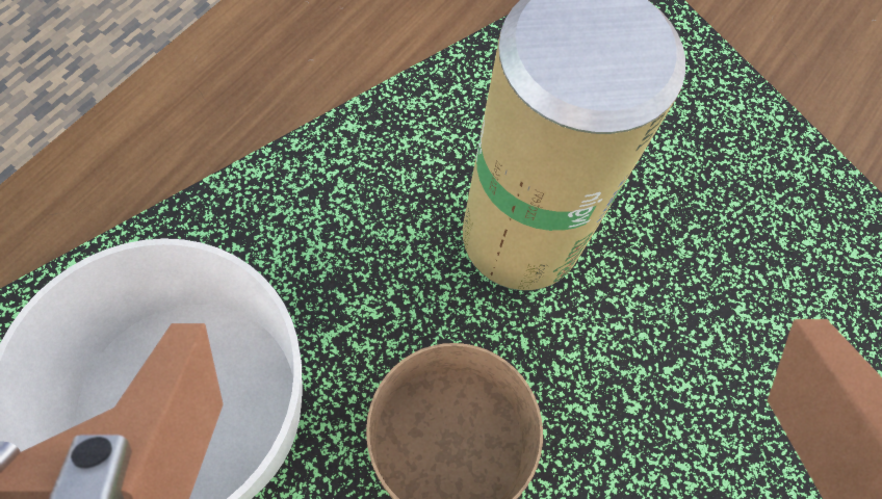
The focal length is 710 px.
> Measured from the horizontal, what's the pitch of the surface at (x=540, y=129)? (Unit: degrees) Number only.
90
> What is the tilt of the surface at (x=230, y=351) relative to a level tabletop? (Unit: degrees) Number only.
0
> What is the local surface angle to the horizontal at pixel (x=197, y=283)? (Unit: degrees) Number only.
83
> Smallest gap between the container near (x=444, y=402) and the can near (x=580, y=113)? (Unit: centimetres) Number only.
3.8
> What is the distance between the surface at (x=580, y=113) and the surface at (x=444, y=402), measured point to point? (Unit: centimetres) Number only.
14.3
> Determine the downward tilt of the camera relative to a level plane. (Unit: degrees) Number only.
67
